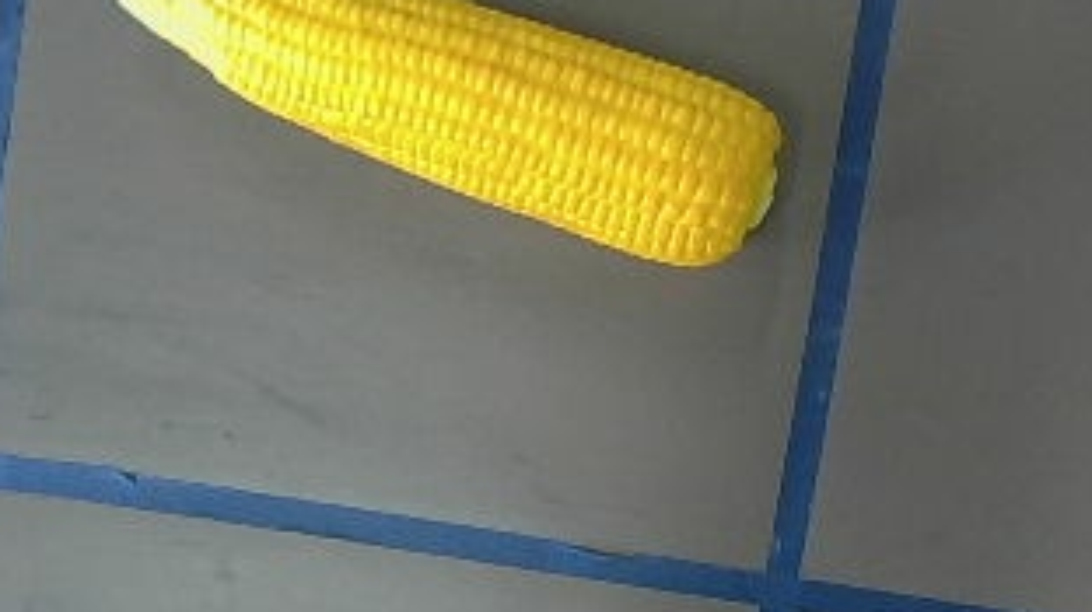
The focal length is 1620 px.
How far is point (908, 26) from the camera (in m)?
0.451
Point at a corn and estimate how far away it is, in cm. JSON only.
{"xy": [484, 113], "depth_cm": 41.0}
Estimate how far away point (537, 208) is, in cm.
42.3
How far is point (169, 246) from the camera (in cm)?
46.0
